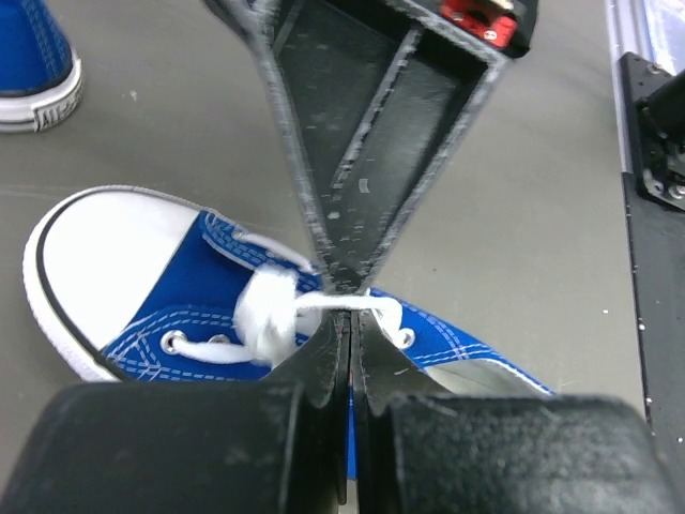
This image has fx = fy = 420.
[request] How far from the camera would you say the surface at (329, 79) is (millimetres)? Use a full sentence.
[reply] Seen from the camera, the surface at (329, 79) lies at a depth of 118 millimetres.
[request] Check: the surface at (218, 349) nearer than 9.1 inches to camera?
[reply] Yes.
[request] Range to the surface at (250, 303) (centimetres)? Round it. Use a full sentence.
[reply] The surface at (250, 303) appears at a camera distance of 14 centimetres.
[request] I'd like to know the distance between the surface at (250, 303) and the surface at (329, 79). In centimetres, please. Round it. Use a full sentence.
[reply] The direct distance between the surface at (250, 303) and the surface at (329, 79) works out to 7 centimetres.
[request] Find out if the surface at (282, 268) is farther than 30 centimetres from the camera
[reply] No.
